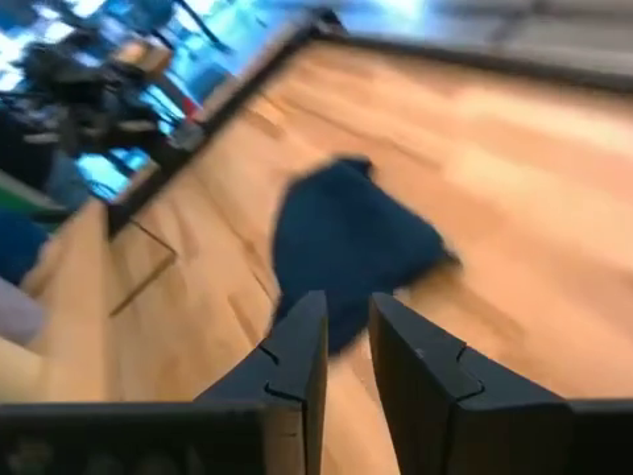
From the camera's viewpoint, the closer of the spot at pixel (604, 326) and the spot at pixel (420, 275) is the spot at pixel (604, 326).
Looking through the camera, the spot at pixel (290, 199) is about 52.8 centimeters away.
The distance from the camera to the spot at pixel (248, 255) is 56.5 centimeters.
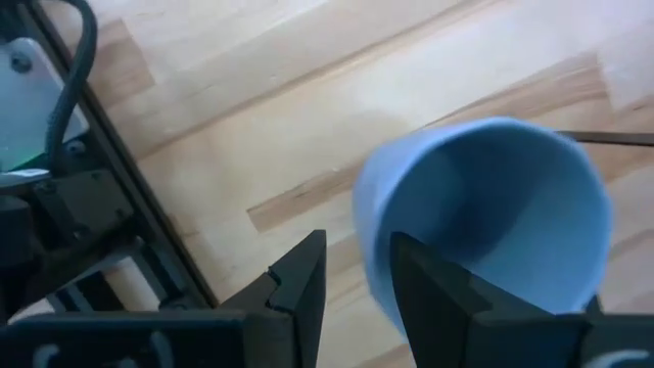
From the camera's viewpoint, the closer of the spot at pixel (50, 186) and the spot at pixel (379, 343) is the spot at pixel (50, 186).
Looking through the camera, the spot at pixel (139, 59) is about 18.9 centimeters away.
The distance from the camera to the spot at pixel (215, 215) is 21.0 centimeters.
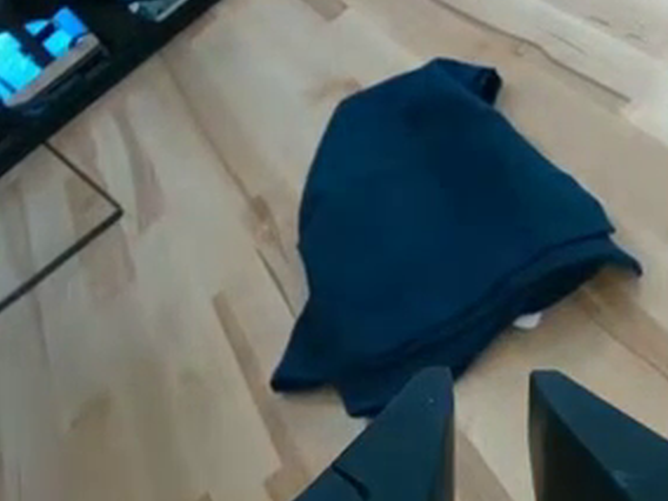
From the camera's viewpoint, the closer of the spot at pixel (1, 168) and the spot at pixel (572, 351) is the spot at pixel (572, 351).
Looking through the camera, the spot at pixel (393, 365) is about 39.0 centimeters away.
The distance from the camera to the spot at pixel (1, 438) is 57.0 centimeters.
